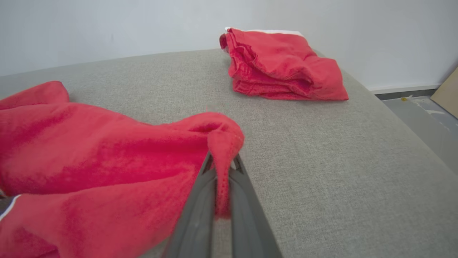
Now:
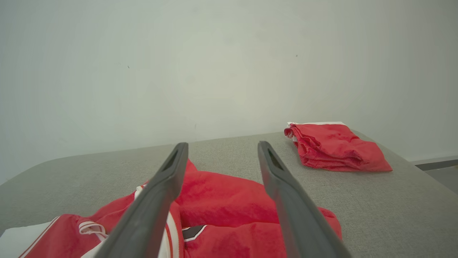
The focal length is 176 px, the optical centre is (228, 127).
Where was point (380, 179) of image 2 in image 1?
[330, 111]
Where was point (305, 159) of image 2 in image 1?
[237, 82]
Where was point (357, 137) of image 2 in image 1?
[314, 54]
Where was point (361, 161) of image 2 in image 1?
[311, 85]
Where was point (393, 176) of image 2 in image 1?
[347, 107]
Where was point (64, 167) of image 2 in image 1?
out of view
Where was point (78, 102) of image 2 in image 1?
out of view
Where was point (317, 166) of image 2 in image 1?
[252, 93]
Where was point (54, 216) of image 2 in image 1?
out of view
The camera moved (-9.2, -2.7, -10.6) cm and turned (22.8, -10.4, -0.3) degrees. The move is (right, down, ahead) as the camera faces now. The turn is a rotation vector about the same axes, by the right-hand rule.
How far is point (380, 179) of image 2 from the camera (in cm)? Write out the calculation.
Match in image 1: (330, 111)
Lens distortion: small
With the camera's turn undone = (330, 111) rotated by (-22.8, 10.4, 0.3) degrees = (385, 187)
Parallax in y = 187 - 179 = 8 px, too small to triangulate
Depth by eye ≈ 29.0 cm
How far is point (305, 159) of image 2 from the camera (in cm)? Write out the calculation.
Match in image 1: (237, 82)
Lens distortion: small
With the camera's turn undone = (237, 82) rotated by (-22.8, 10.4, 0.3) degrees = (270, 153)
Parallax in x = 270 - 305 = -35 px
Pixels from centre = 270 - 228 = 42 px
Depth = (focal length · move right - pixels from centre · move ahead) / parallax = (176 · (-9.2) - 42 · (-10.6)) / (-35) = (-1619.2 - (-445.2)) / (-35) = -1174 / (-35) = 33.5 cm
